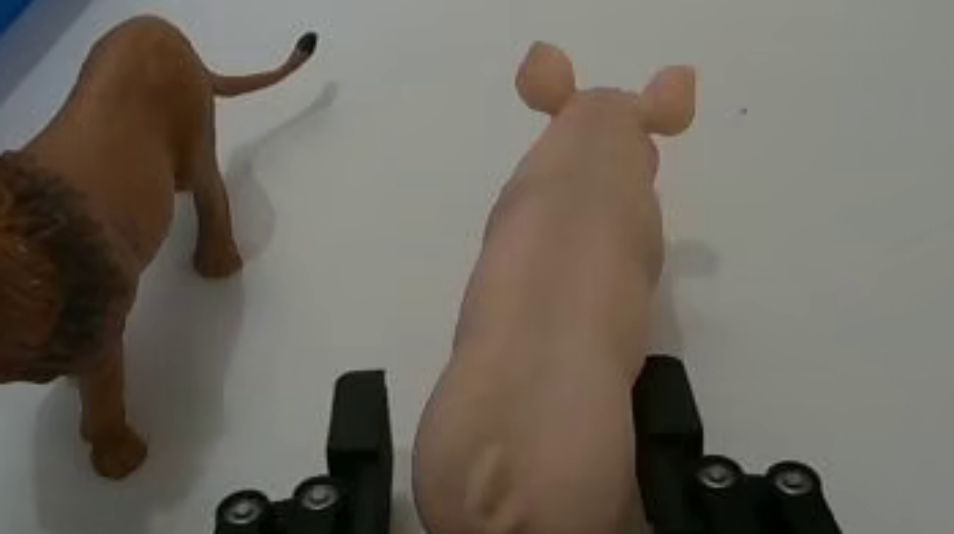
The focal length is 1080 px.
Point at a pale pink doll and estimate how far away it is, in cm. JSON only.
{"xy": [557, 292], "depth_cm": 15.9}
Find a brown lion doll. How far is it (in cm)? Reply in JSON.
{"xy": [47, 235], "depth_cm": 14.5}
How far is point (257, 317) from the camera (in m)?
0.21
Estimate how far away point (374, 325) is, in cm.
20.4
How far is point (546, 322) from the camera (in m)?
0.16
